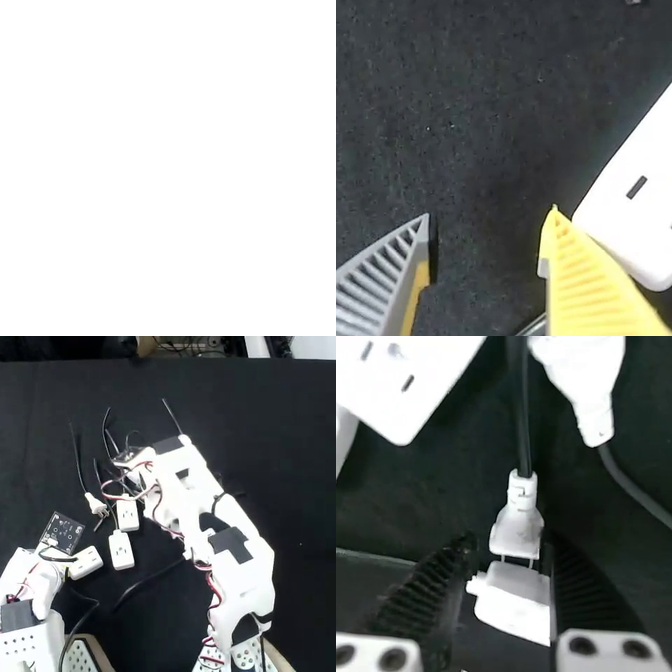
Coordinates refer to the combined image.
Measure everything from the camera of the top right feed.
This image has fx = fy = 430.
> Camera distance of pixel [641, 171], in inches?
about 3.8 inches
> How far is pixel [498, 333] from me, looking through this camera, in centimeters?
about 11.0 centimeters
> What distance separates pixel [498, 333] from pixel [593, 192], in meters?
about 0.043 meters
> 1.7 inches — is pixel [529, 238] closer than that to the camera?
no
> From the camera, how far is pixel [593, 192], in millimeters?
about 99 millimeters
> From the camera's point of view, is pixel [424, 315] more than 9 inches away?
no
